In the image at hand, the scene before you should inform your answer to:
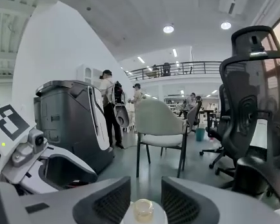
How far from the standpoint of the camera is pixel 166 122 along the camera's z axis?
2.236 ft

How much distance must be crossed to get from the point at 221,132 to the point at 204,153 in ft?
2.297

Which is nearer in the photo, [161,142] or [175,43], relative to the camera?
[161,142]

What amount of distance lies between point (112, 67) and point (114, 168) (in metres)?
3.270

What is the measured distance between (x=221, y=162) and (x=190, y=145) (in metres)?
0.778

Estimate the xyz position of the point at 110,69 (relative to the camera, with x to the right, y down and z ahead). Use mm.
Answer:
(-991, -1465, 3244)

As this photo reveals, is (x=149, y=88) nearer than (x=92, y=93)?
No

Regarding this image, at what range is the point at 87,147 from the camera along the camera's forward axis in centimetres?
86.9

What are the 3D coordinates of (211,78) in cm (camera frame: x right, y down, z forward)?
(367.5, -189.3, 437.3)

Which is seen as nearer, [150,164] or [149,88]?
[150,164]

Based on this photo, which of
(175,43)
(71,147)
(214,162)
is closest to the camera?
(71,147)

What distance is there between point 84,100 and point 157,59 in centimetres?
629.5

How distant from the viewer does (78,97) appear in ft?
2.793

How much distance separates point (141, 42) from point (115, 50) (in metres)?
1.674

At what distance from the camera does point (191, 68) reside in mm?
4930

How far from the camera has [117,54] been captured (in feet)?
20.073

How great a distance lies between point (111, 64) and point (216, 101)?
20.695ft

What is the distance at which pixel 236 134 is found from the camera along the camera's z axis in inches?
18.29

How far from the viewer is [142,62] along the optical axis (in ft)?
20.834

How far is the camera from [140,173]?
0.968 meters

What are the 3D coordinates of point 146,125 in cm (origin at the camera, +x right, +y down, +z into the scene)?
(5.2, 9.8, 74.4)

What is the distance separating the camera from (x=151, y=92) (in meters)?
5.985

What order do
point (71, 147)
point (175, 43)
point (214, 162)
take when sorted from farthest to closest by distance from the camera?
point (175, 43), point (214, 162), point (71, 147)
